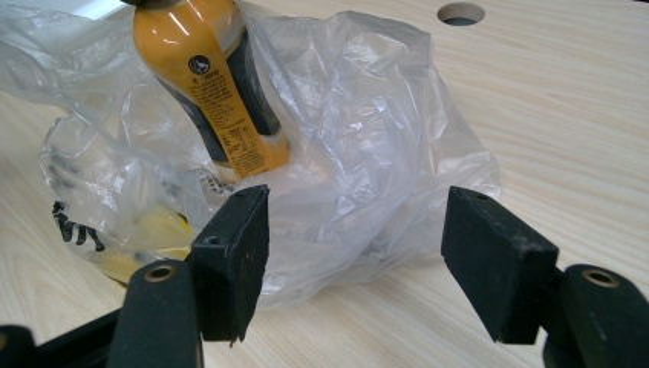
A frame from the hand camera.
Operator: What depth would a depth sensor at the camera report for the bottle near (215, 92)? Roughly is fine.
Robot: Approx. 19 cm.
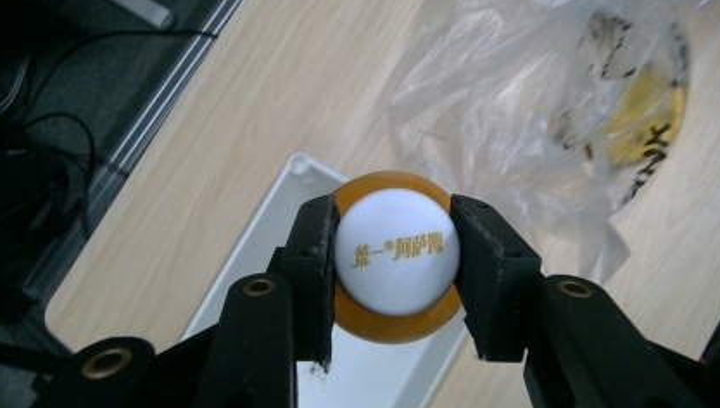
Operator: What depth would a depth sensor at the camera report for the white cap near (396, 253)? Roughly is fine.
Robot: Approx. 9 cm.
